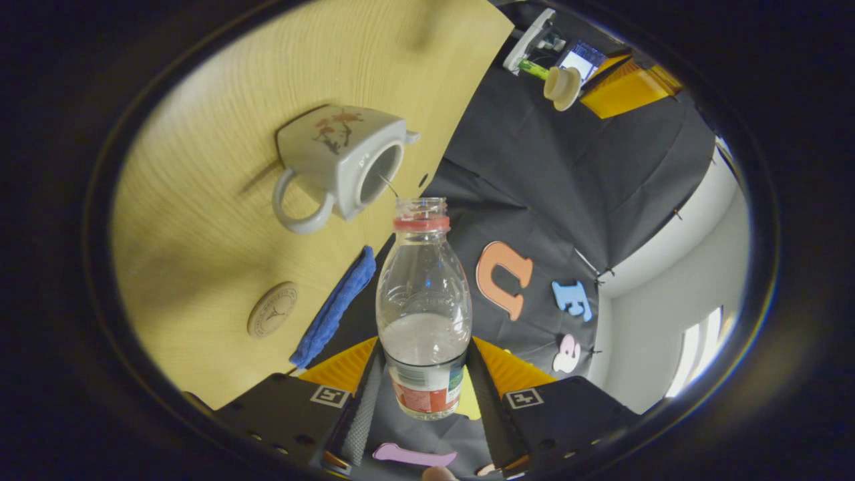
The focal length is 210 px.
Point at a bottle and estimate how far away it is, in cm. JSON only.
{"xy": [423, 289], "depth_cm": 10.8}
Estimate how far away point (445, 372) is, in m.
0.109
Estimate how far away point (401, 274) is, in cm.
11.1
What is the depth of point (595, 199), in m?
0.972
